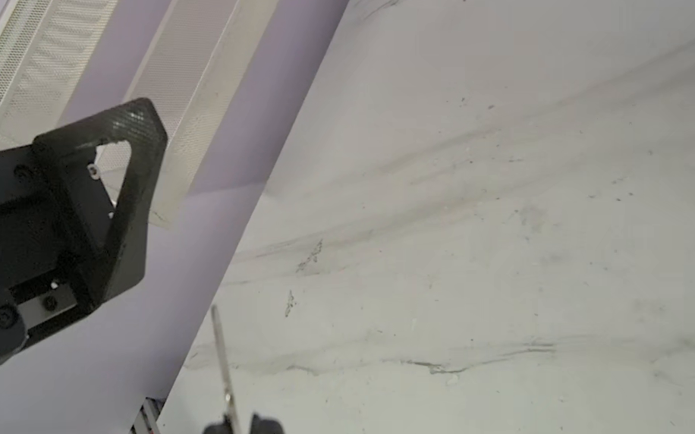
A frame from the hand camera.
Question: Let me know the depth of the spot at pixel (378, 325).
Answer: 48.2 cm.

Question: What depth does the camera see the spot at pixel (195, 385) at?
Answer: 66.4 cm.

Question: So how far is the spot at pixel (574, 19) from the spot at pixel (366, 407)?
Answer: 34.4 cm.

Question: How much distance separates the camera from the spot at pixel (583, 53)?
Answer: 43.6 cm.

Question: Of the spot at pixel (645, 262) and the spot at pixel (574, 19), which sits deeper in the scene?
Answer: The spot at pixel (574, 19).

